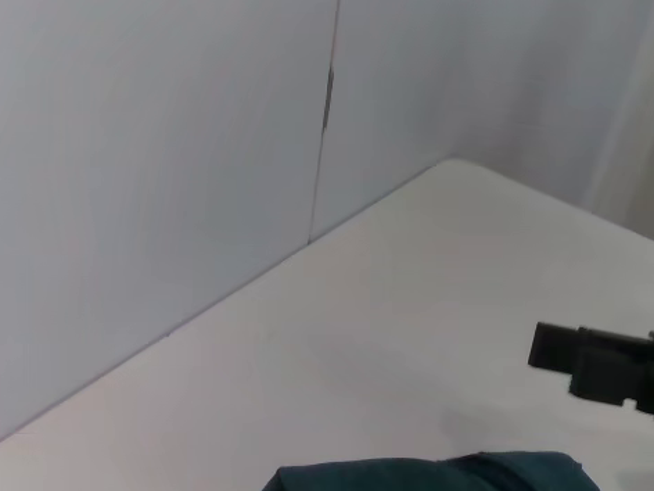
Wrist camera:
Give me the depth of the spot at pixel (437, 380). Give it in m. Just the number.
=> 0.551
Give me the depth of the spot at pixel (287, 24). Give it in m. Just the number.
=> 0.498
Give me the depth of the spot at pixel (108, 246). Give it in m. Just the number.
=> 0.464
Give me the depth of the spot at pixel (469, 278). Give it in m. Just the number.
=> 0.643
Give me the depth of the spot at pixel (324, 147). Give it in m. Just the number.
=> 0.599
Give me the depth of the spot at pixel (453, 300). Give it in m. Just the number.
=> 0.619
